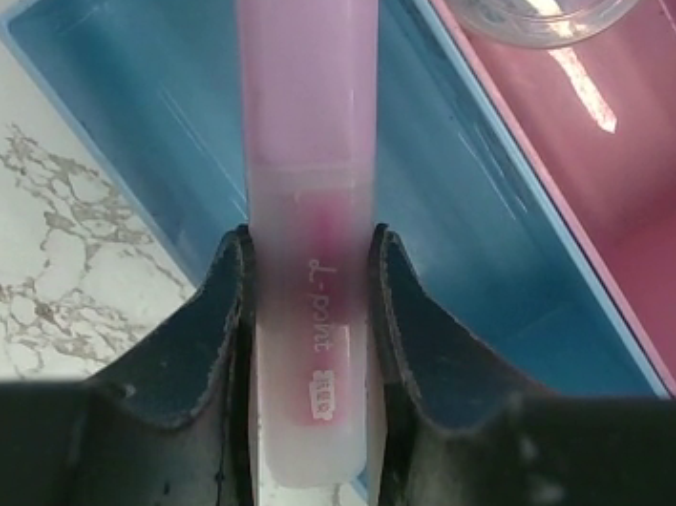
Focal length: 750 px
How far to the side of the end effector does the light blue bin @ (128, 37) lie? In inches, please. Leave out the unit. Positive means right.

-2.2

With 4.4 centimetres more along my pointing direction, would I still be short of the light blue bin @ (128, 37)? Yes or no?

yes

